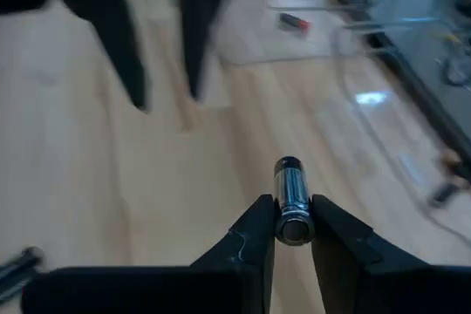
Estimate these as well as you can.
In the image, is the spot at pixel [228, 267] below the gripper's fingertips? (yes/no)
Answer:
Yes.
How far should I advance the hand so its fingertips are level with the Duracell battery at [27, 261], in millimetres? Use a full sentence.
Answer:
The remaining forward travel before the fingers are even with the Duracell battery at [27, 261] is 79 mm.
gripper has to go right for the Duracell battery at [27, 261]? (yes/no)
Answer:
No
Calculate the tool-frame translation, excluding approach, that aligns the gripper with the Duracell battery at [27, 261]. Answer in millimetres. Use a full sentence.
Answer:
In gripper coordinates, pointing the fingers straight at the Duracell battery at [27, 261] calls for a shift of 192 mm to the left and 95 mm down.
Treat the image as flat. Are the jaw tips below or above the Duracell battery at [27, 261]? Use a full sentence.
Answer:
The jaw tips appear above the Duracell battery at [27, 261] in the image.
